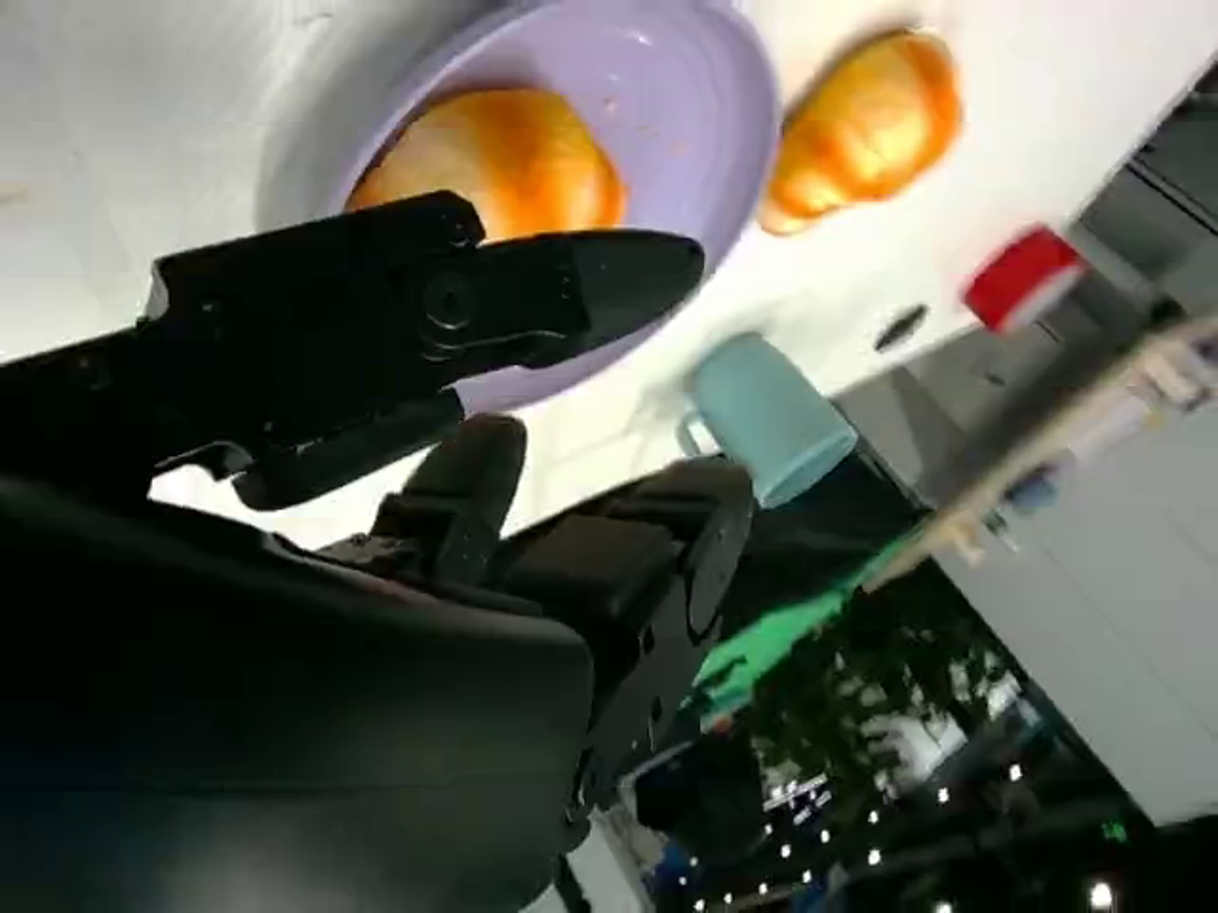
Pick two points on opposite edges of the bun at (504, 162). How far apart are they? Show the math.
Real span ≈ 7.6 cm
Opposite edges: (363, 177), (604, 153)
Apparent span = √((604 − 363)² + (177 − 153)²) = 242 px
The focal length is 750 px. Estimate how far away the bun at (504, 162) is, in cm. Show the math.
Distance = focal length × real span ÷ apparent span = 750 × 7.6 ÷ 242 = 23.6 cm
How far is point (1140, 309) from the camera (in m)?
1.850
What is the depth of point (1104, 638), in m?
2.087
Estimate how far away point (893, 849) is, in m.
4.938
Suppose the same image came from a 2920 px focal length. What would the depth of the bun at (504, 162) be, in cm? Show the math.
Distance = focal length × real span ÷ apparent span = 2920 × 7.6 ÷ 242 = 91.7 cm
